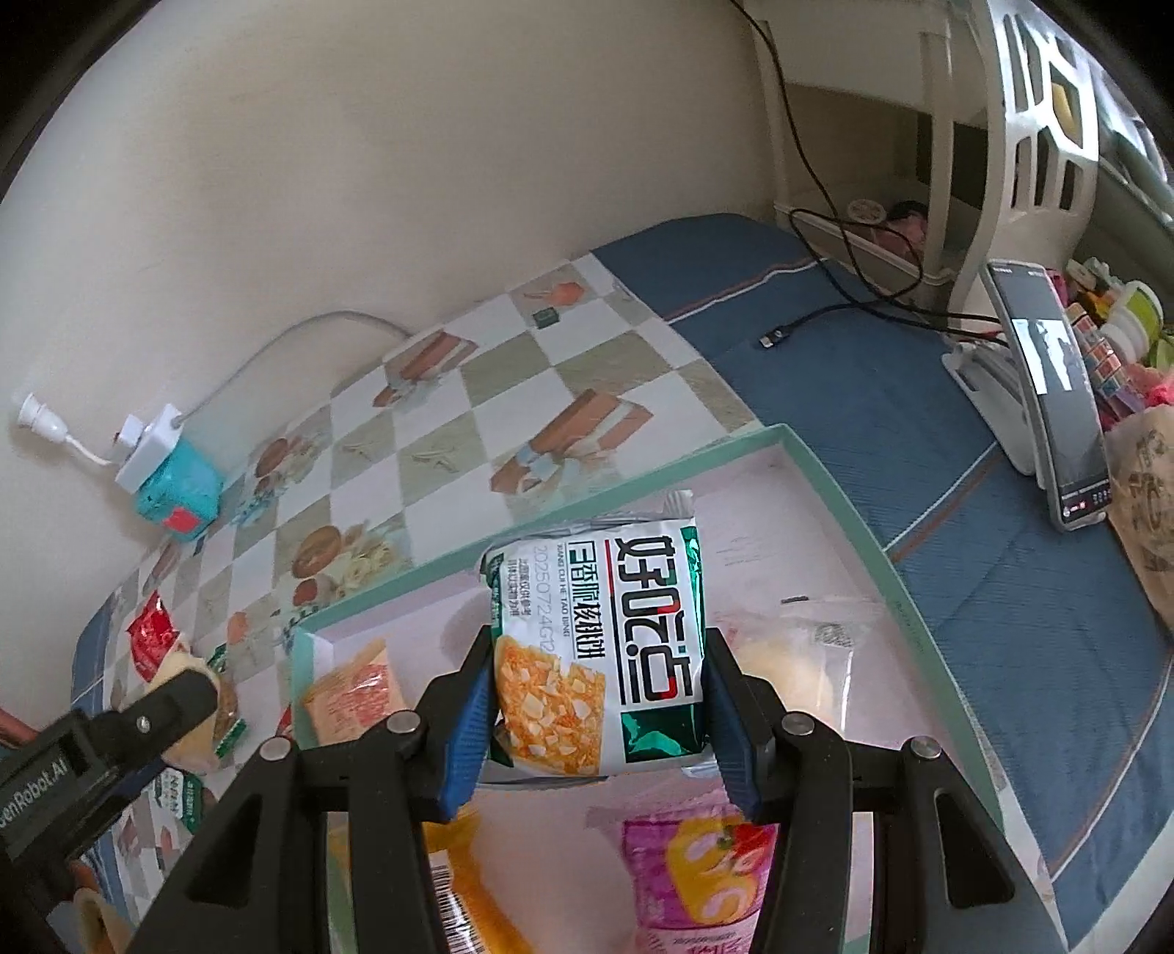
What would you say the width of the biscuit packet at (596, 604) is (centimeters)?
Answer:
4.7 cm or so.
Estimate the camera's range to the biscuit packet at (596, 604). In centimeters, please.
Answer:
Maybe 9.9 cm.
